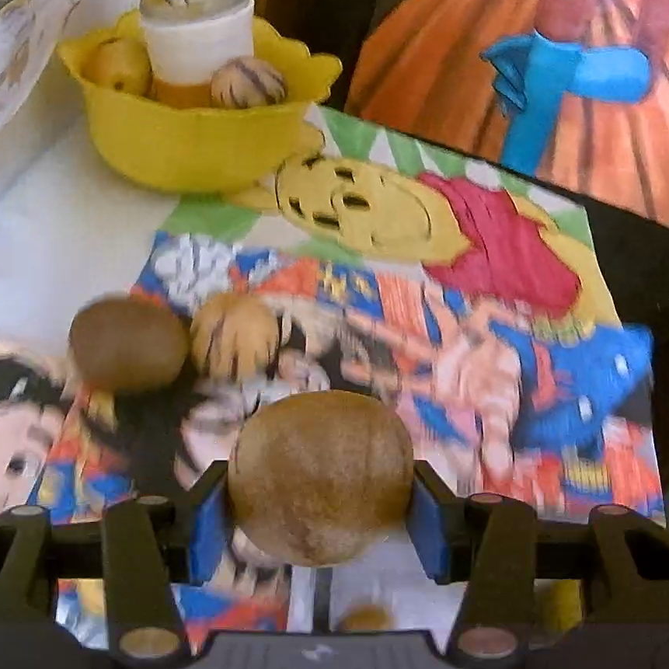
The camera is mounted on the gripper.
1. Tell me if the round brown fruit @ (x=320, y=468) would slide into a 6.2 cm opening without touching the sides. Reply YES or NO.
YES.
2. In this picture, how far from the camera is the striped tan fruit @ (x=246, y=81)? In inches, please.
Approximately 13.5 in.
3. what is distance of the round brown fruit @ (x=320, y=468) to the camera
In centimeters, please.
Approximately 12.6 cm.
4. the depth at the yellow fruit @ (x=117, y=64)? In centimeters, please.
Approximately 37.1 cm.
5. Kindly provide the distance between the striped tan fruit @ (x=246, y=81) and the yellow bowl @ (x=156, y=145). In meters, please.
Approximately 0.078 m.
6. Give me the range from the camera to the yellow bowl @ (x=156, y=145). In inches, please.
Approximately 14.6 in.
